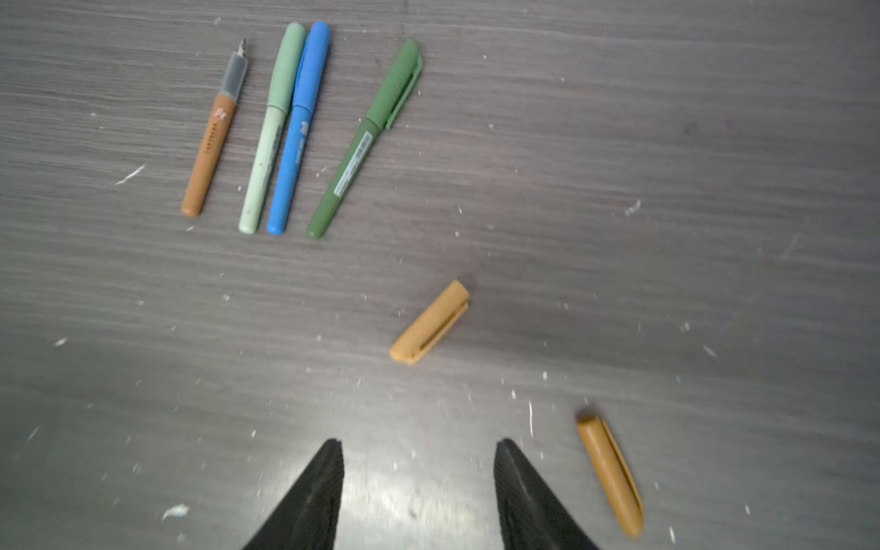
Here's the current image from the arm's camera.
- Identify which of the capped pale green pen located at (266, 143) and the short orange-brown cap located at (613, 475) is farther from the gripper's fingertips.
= capped pale green pen
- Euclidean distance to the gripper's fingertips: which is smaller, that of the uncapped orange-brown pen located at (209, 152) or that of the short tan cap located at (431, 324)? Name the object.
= short tan cap
